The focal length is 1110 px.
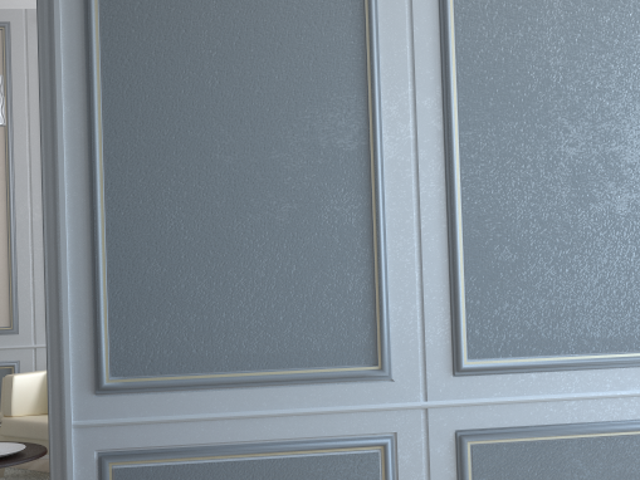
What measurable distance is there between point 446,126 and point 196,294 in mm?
859

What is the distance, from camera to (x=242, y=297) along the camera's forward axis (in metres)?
3.15

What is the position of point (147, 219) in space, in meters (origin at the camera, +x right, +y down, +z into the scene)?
(-0.48, -0.06, 3.14)

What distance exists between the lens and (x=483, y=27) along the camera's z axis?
10.6 feet

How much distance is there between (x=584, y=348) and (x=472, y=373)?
0.34 m

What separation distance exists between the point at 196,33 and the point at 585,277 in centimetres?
132

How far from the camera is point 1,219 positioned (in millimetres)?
6702

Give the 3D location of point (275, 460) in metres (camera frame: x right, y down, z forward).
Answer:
(-0.12, 0.62, 3.15)

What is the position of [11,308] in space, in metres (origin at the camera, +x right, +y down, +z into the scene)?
(-1.80, 0.40, 6.69)

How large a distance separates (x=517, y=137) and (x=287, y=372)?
3.11ft

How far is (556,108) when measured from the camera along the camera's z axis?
3230 mm

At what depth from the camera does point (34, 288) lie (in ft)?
22.0

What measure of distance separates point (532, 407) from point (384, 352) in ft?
1.53

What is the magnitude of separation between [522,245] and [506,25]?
0.65 m

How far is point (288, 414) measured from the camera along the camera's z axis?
3.15 metres

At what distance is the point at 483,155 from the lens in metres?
3.21

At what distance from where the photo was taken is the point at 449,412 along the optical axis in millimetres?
3186

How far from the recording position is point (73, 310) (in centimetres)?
312
